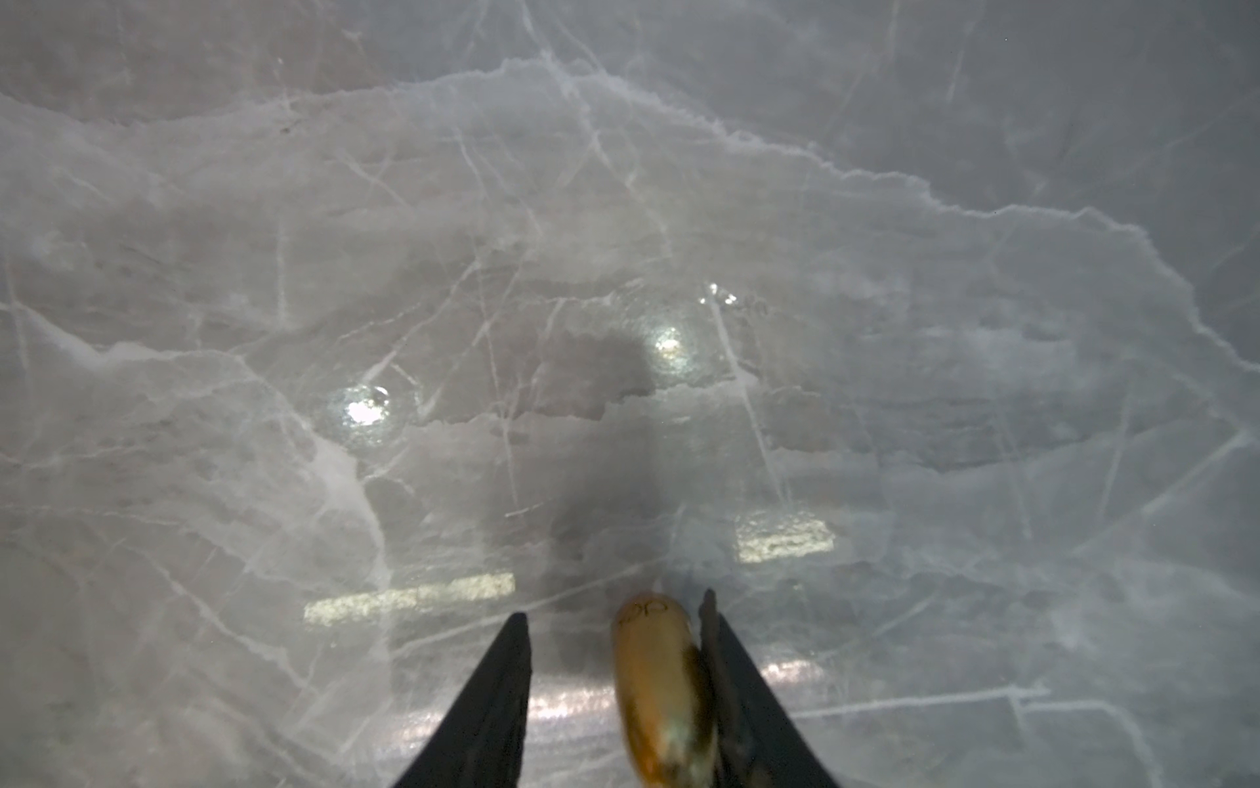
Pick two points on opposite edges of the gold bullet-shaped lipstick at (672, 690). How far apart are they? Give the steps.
Actual size ~ 1.8 cm
Edges: (617, 698), (709, 685)
Size in the image = sqrt((709 - 617)**2 + (698 - 685)**2) = 93 px
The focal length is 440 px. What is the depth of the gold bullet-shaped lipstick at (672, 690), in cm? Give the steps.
Depth = focal length * actual size / size in the image = 440 * 1.8 / 93 = 8.5 cm
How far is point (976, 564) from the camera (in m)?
0.10
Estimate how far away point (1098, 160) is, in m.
0.10
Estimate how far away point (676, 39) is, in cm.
10.6
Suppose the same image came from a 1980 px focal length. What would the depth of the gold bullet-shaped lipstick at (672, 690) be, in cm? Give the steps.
Depth = focal length * actual size / size in the image = 1980 * 1.8 / 93 = 38.3 cm
